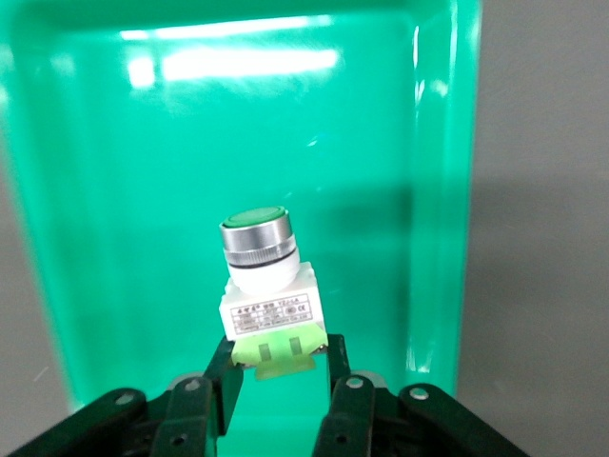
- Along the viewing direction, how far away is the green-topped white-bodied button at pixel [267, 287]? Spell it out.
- Thirteen centimetres
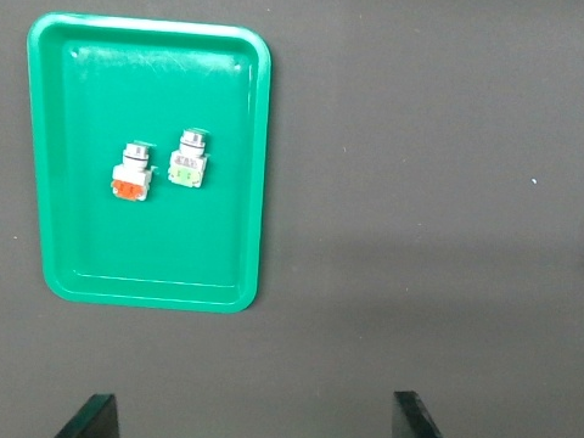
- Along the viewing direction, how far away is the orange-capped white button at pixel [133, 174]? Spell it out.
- Fifty-five centimetres
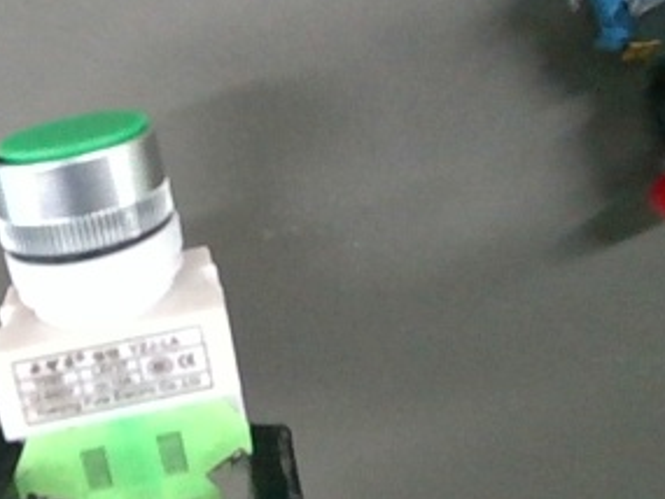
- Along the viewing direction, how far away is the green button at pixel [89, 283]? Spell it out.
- Thirteen centimetres
